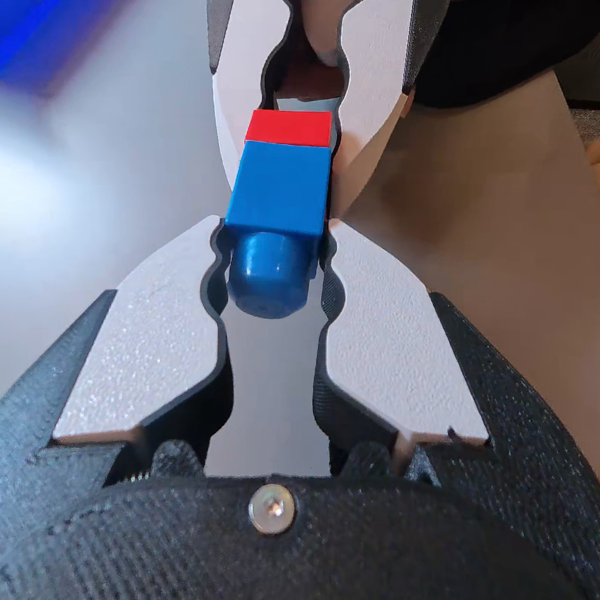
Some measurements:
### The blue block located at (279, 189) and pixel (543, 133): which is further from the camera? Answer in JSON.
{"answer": "pixel (543, 133)"}

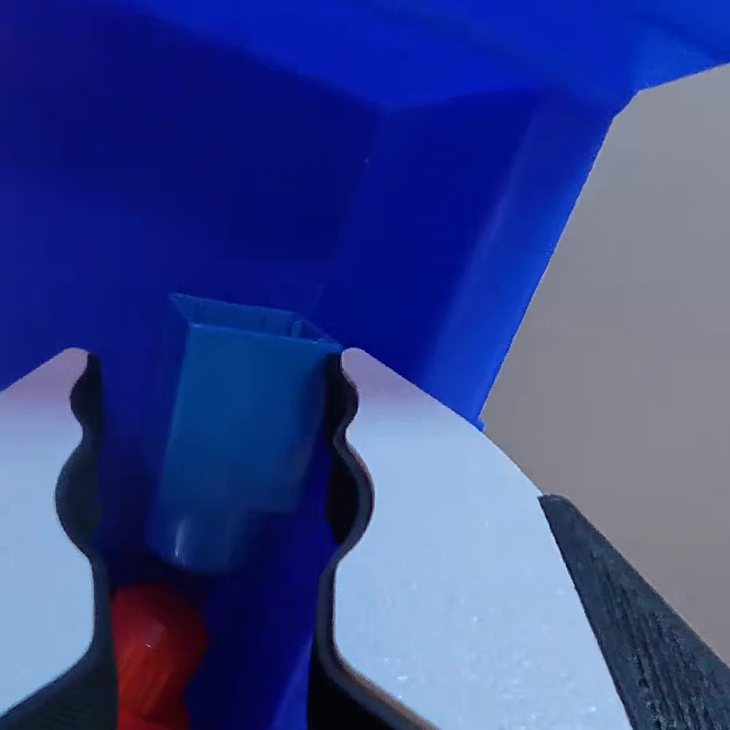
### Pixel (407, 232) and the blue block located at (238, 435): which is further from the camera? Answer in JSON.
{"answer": "pixel (407, 232)"}

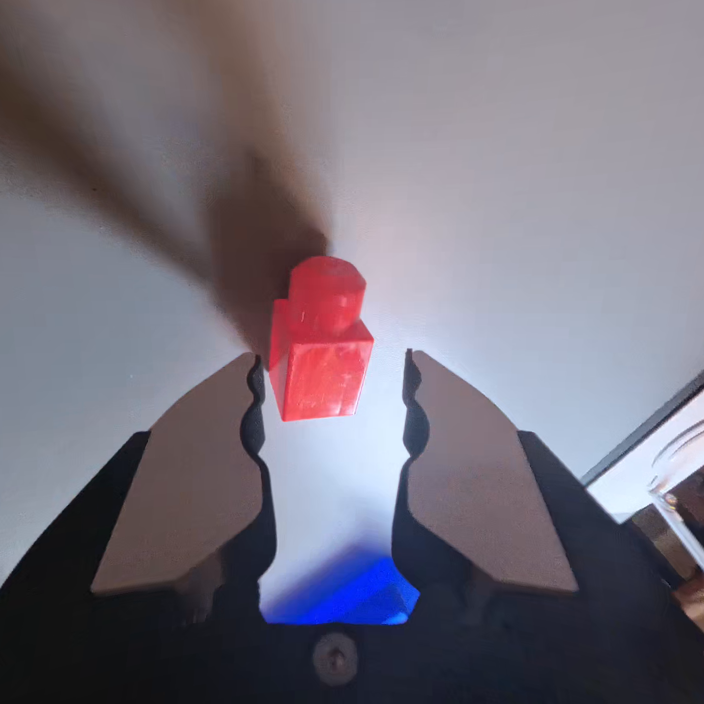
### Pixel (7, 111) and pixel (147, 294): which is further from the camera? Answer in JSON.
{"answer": "pixel (147, 294)"}

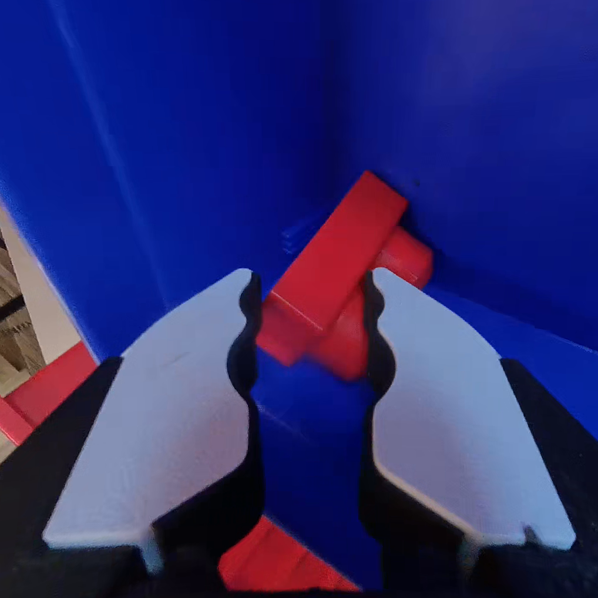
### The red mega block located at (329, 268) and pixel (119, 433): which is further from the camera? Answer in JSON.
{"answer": "red mega block located at (329, 268)"}

